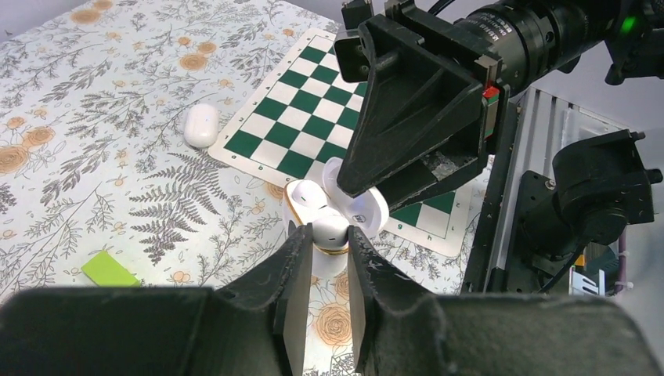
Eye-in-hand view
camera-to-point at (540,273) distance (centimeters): 38.4
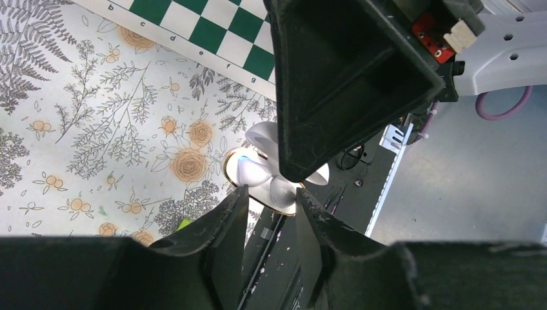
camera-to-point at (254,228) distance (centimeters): 36.1
